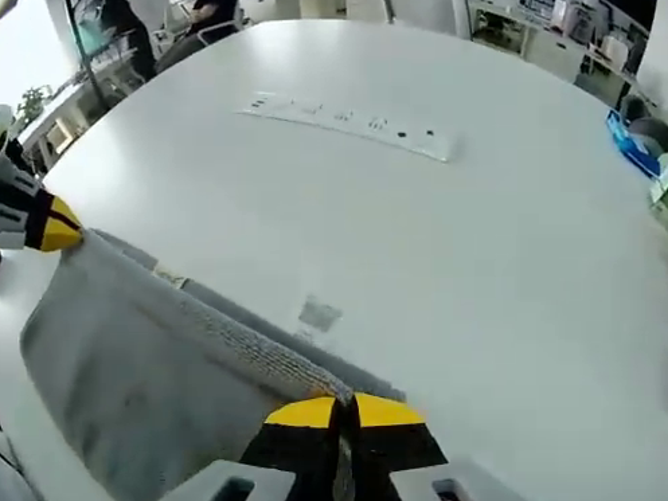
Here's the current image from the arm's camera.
What's the camera's distance to the spot at [152, 74]? Roughly is fine. Reply in plain English. The range from the camera to the spot at [152, 74] is 162 cm.
Depth ordering question: the spot at [458, 124] in front of the spot at [180, 360] relative to the camera? Write 1 for yes and 0 for no. 0
What's the depth to the spot at [414, 263]? Roughly is fine. Reply in plain English. The z-distance from the camera to the spot at [414, 263] is 19 cm.
So how far away from us is the spot at [250, 186] in this picture? Roughly is fine. Reply in plain English. In this image, the depth of the spot at [250, 186] is roughly 25 cm.
How far is it from the spot at [176, 133] over to the spot at [343, 26]? Roughly is fine. Reply in plain English. A string stretched from the spot at [176, 133] to the spot at [343, 26] would measure 58 cm.
How far is the spot at [250, 186] away from the spot at [180, 360]? Roughly is fine. Reply in plain English. Measured in 3D, the distance from the spot at [250, 186] to the spot at [180, 360] is 16 cm.
If you measured from the camera, would the spot at [176, 133] or the spot at [343, 26] be closer? Reply in plain English. Weighing the spot at [176, 133] against the spot at [343, 26] for camera distance, the nearer is the spot at [176, 133].
